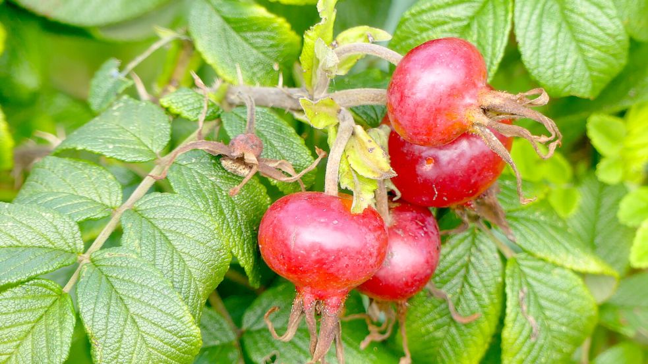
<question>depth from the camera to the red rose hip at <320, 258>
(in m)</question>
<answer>In camera coordinates, the red rose hip at <320, 258> has a depth of 0.163 m.</answer>
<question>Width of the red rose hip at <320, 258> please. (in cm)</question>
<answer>The breadth of the red rose hip at <320, 258> is about 2.3 cm.</answer>
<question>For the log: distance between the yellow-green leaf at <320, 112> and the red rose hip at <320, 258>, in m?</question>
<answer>The distance from the yellow-green leaf at <320, 112> to the red rose hip at <320, 258> is 0.032 m.</answer>
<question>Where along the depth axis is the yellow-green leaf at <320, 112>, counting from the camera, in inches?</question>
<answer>The distance between the lens and the yellow-green leaf at <320, 112> is 7.0 in.</answer>
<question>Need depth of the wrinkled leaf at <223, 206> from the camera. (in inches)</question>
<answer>Measured from the camera, the wrinkled leaf at <223, 206> is 7.1 in away.</answer>
